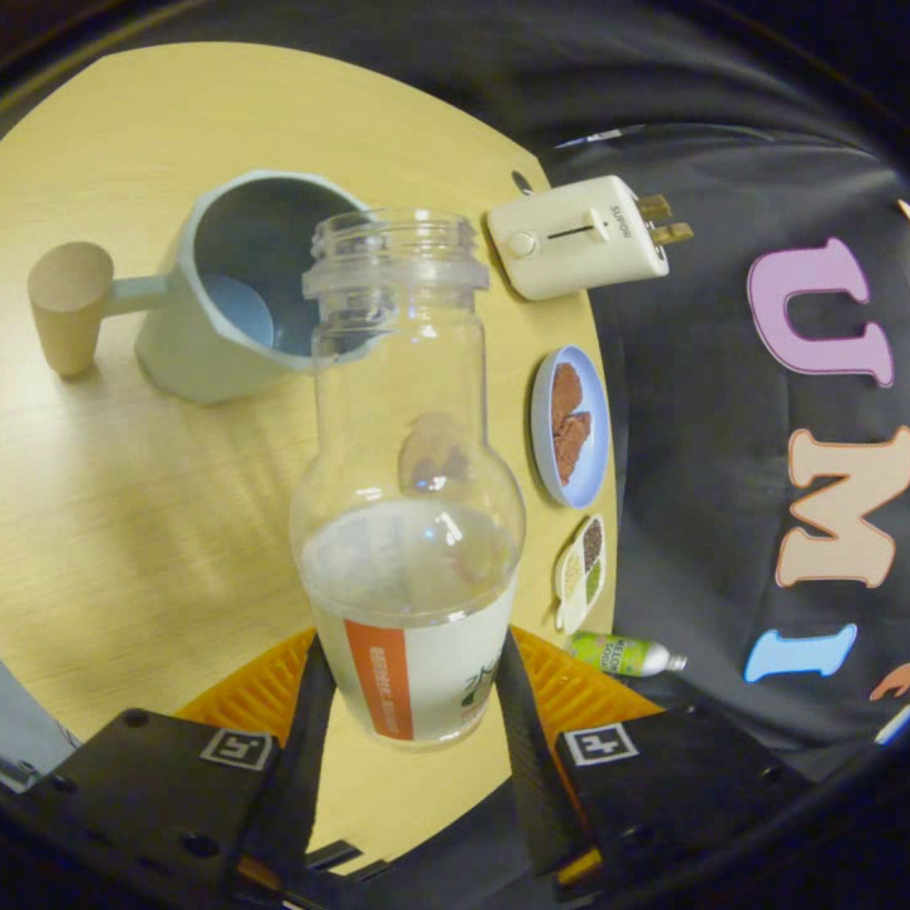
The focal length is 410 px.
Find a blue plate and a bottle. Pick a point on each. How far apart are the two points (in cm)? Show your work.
Blue plate: pixel (576, 494), depth ≈ 45.6 cm
Bottle: pixel (407, 501), depth ≈ 8.6 cm
Gap across the image ≈ 18.7 cm
Depth gap = 45.6 - 8.6 = 37.0 cm
Distance = sqrt(gap across the image^2 + depth gap^2) = sqrt(18.7^2 + 37.0^2) = 41.5 cm
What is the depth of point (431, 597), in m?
0.087
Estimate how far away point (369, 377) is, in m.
0.081
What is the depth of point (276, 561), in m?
0.217
